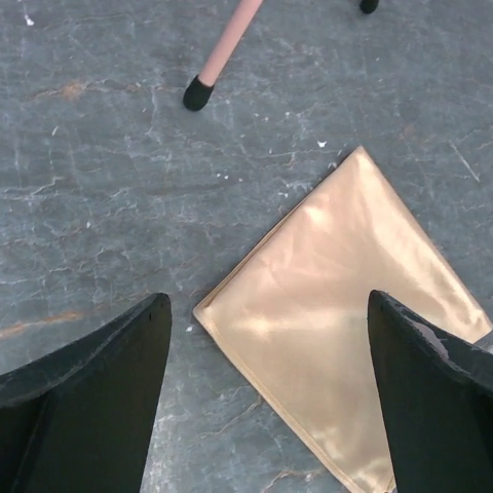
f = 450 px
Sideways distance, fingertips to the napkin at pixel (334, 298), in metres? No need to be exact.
Right by 0.06 metres
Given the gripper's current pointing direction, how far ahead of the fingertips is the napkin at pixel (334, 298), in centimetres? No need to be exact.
15 centimetres
